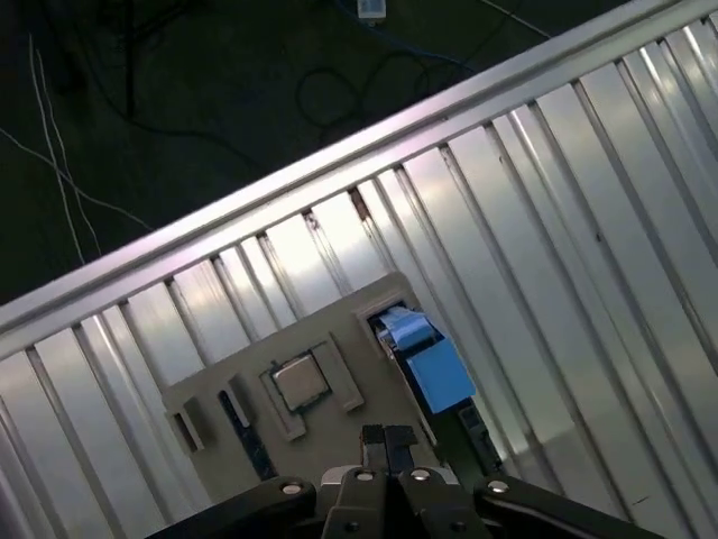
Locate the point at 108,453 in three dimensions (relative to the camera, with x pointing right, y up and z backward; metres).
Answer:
(-0.192, -0.138, -0.341)

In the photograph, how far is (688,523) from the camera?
0.35 meters

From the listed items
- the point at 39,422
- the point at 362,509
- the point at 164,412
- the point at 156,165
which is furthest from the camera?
the point at 156,165

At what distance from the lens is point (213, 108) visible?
1.19 m

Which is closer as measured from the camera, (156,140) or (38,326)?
(38,326)

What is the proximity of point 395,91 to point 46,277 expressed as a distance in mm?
1065

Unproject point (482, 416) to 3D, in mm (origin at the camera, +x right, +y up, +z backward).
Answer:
(99, -111, -348)

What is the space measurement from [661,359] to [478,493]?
0.33 m

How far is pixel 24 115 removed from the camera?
1.19 meters

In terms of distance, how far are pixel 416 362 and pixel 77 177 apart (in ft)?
4.26

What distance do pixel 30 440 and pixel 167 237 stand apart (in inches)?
7.46

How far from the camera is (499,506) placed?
0.345 ft

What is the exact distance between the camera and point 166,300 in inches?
13.59

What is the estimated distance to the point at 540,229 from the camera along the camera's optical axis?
0.35 m

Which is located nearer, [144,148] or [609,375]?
[609,375]

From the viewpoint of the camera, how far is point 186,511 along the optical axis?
1.114 ft

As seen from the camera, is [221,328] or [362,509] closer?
[362,509]

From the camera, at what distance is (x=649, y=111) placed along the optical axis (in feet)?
1.18

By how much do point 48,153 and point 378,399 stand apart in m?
1.27

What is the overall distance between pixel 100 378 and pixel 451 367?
0.949 feet

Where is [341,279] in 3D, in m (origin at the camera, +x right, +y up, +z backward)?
(-0.012, -0.004, -0.351)

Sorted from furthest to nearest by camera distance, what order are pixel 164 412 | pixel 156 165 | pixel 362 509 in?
pixel 156 165
pixel 164 412
pixel 362 509

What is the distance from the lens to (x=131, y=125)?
119.0 centimetres
